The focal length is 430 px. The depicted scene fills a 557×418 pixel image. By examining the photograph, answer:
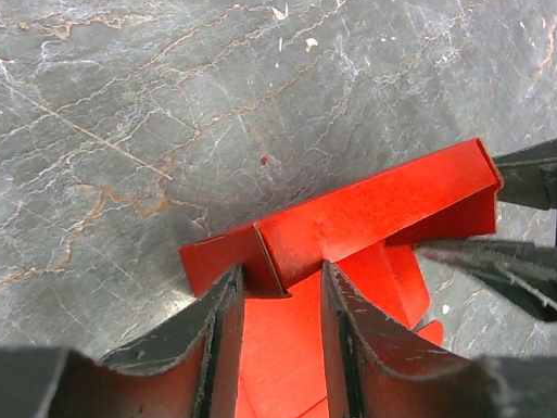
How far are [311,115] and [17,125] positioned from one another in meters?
0.147

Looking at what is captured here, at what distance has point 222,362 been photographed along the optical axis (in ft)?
0.299

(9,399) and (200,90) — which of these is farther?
(200,90)

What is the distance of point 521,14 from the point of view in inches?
15.76

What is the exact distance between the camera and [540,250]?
0.600ft

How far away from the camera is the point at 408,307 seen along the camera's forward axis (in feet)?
0.866

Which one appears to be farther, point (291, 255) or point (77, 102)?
point (77, 102)

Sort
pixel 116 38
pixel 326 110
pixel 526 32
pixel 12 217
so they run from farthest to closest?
pixel 526 32 > pixel 326 110 > pixel 116 38 > pixel 12 217

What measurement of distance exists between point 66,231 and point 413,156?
22.2 centimetres

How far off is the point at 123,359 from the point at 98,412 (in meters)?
0.033

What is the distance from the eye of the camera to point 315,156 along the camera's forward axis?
0.248 metres

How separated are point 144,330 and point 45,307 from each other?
4.1 centimetres

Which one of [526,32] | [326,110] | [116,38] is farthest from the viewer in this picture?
[526,32]

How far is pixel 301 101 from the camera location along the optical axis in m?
0.246

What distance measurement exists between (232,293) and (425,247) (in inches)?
5.47

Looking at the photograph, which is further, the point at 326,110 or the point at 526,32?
the point at 526,32

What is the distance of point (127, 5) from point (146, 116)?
51mm

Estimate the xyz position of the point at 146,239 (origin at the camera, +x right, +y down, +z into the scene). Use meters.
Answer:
(-0.059, 0.014, 0.191)

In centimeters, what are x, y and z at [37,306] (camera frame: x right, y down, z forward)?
(-9.4, 3.8, 16.6)

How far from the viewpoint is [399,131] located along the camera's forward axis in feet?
0.949

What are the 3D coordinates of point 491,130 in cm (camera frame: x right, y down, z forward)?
(17.9, -6.6, 35.4)

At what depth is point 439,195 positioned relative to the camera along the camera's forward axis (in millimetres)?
176

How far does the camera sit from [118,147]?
18.9 centimetres
